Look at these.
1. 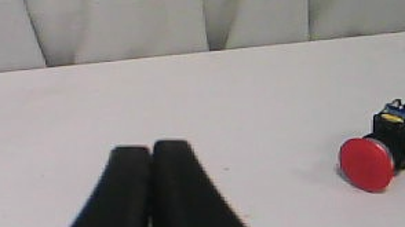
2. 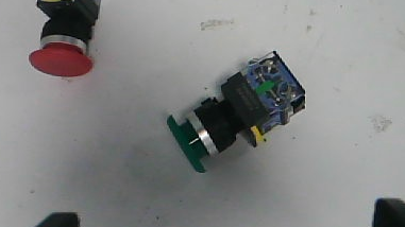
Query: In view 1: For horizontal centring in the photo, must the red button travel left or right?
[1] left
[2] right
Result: 1
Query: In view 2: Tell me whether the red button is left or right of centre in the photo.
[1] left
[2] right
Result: 1
